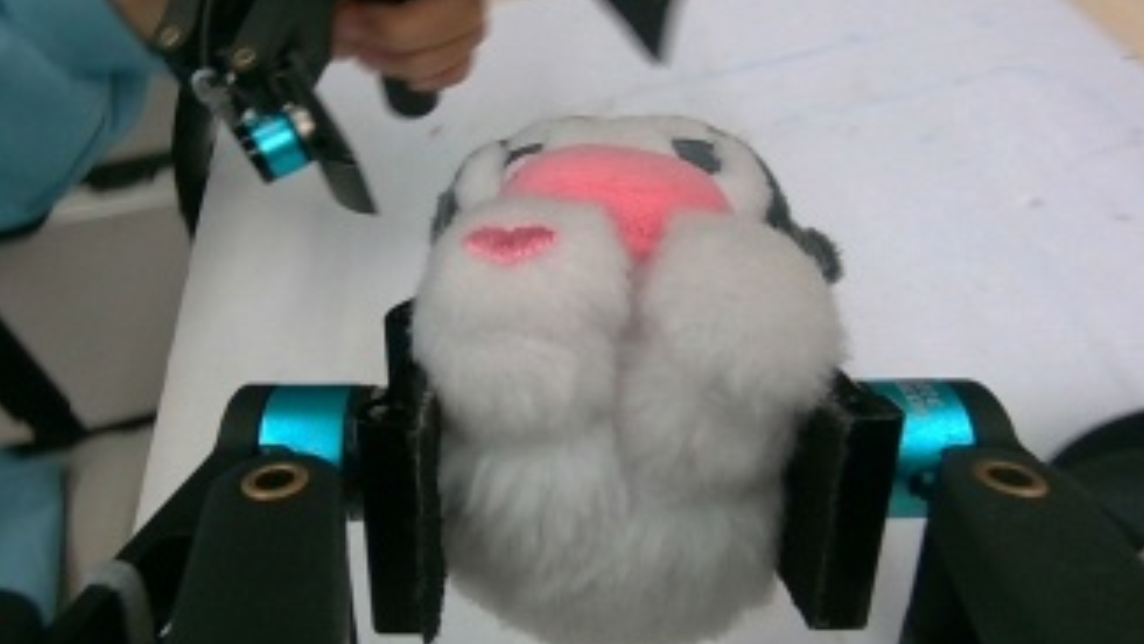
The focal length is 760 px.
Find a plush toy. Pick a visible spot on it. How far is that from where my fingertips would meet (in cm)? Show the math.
Where the fingertips would meet: pixel (574, 365), depth ≈ 11.2 cm
Plush toy: pixel (631, 337), depth ≈ 8.4 cm
Ahead = object depth - fingertip depth = 8.4 - 11.2 = -2.8 cm
Right of the fingertips ≈ 0.4 cm
Down from the fingertips ≈ -0.5 cm
Total distance = √(ahead² + right² + down²) = √((-2.8)² + 0.4² + (-0.5)²) = 2.9 cm
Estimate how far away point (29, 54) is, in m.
0.308
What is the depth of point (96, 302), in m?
1.438
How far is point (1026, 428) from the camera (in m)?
0.277
